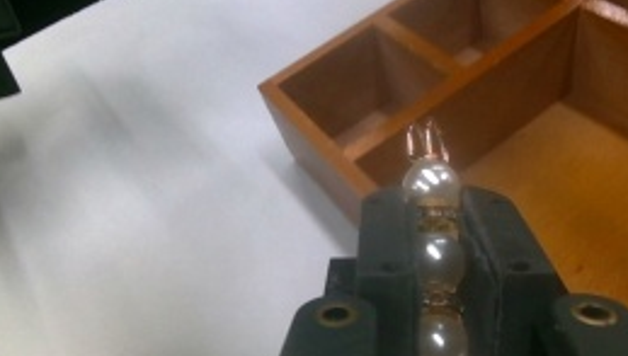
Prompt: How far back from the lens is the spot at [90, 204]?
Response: 297 millimetres.

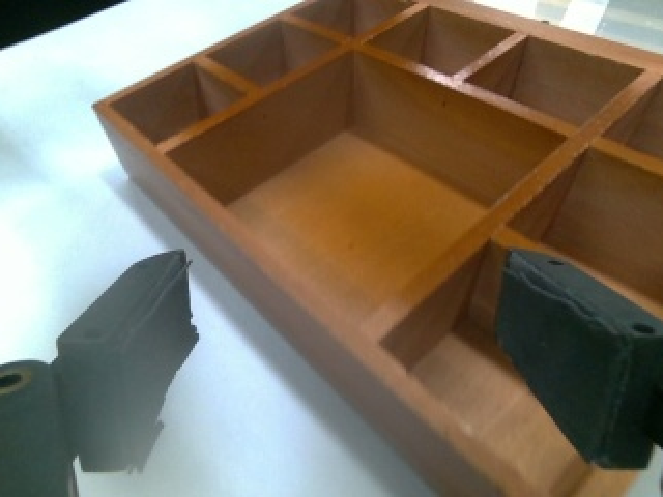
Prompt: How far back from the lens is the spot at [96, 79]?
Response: 344 millimetres.

